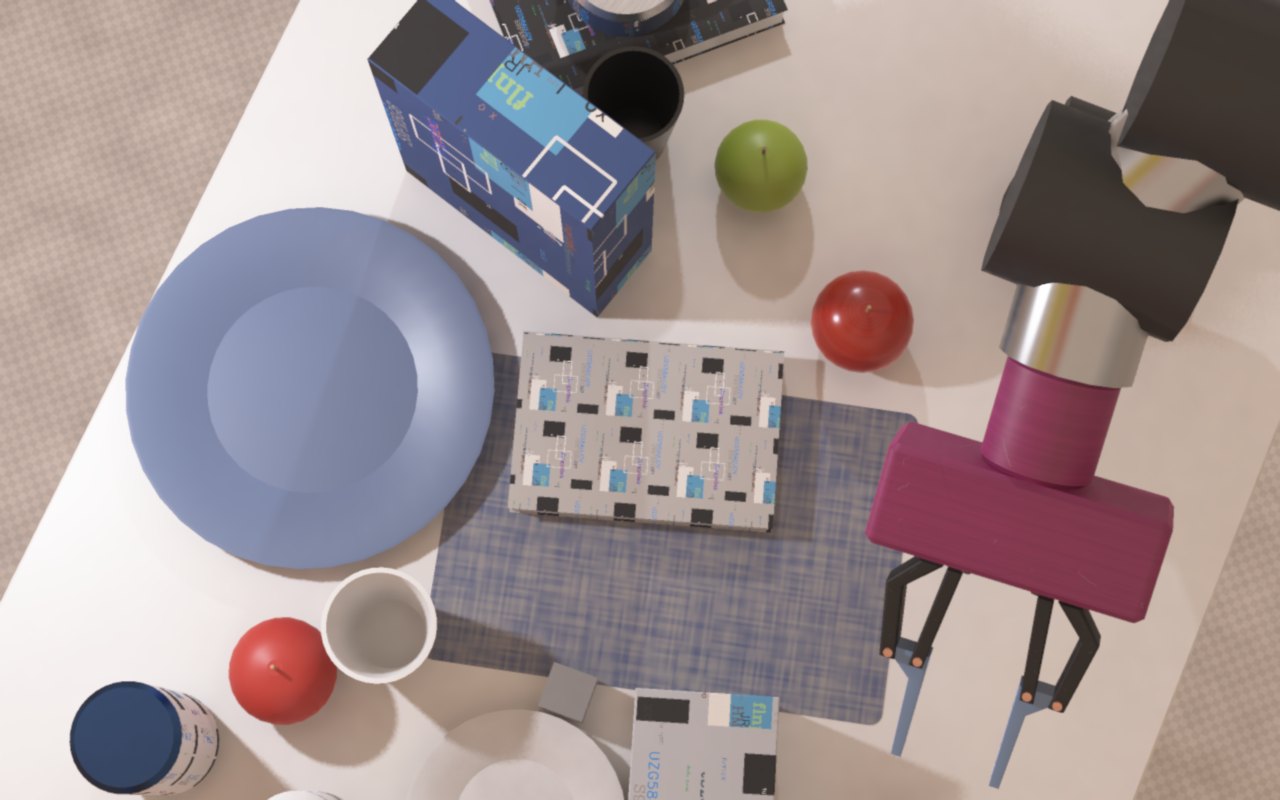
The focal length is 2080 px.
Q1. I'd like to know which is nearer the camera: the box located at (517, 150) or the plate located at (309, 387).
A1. the box

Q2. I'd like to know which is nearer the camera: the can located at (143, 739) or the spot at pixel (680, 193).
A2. the can located at (143, 739)

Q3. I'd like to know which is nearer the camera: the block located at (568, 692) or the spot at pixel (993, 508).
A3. the spot at pixel (993, 508)

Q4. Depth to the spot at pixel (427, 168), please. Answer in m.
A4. 1.35 m

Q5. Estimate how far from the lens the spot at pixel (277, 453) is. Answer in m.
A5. 1.37 m

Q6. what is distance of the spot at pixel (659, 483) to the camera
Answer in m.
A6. 1.35 m

